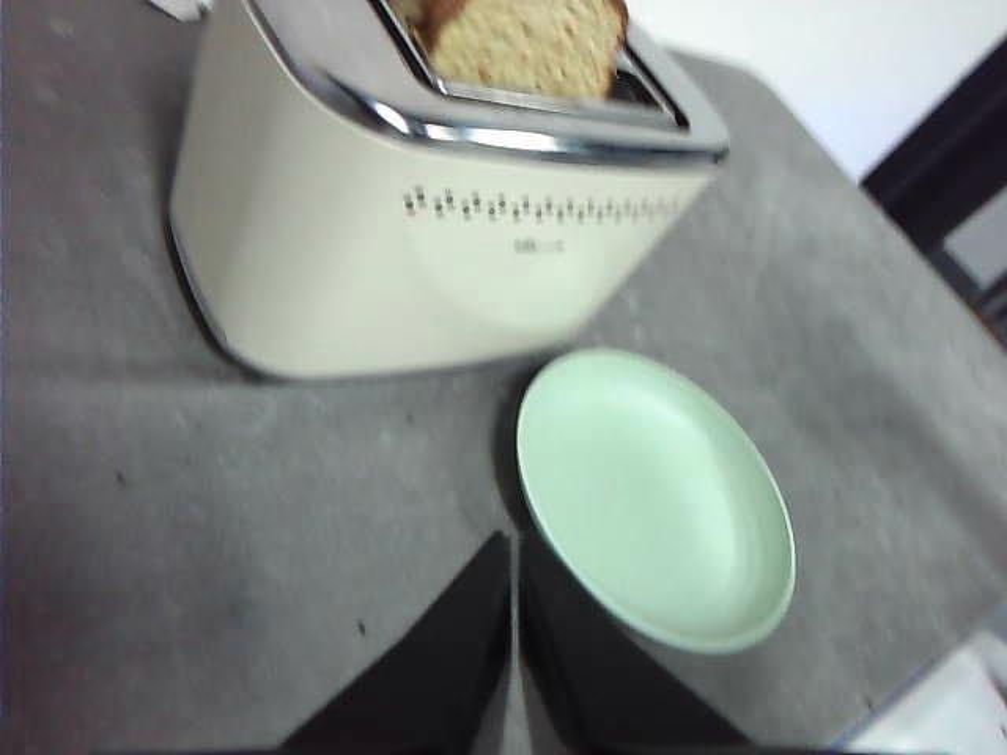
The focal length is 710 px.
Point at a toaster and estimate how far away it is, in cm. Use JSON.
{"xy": [427, 236], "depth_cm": 30.6}
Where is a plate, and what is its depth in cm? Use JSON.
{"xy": [653, 496], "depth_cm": 46.4}
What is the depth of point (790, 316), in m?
0.707
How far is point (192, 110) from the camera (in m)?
0.349
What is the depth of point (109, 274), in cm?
37.6
